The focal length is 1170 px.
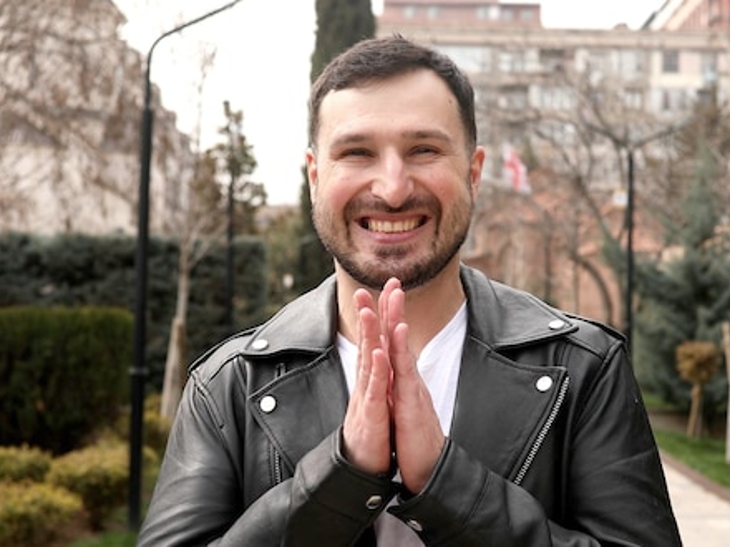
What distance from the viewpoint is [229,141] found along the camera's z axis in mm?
18807

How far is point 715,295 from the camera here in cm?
2385

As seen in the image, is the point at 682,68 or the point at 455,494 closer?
the point at 455,494

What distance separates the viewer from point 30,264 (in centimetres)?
1762

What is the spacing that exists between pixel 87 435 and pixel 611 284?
131ft

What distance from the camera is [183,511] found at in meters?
1.96

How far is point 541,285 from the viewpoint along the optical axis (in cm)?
5004

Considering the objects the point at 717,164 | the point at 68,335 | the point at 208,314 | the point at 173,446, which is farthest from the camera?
the point at 717,164

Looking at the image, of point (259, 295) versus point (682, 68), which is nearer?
point (259, 295)

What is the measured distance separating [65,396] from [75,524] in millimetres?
2626

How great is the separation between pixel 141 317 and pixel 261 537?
880 cm

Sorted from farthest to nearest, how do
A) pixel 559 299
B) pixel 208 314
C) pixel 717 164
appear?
pixel 559 299 > pixel 717 164 > pixel 208 314

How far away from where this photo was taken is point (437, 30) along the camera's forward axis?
50.6 m

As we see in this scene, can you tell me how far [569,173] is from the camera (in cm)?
3285

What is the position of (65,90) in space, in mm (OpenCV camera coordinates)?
(-2620, -1606, 10380)

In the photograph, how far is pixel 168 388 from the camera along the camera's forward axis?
15.0m

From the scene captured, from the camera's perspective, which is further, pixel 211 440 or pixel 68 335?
pixel 68 335

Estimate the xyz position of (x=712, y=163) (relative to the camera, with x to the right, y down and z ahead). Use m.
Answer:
(7.35, -2.34, 24.60)

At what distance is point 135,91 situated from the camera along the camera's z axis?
14523 millimetres

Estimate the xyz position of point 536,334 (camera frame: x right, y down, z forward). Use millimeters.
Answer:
(302, 106, 2053)

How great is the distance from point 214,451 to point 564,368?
0.61 m

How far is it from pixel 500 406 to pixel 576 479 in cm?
17

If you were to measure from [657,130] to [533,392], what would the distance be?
3151cm
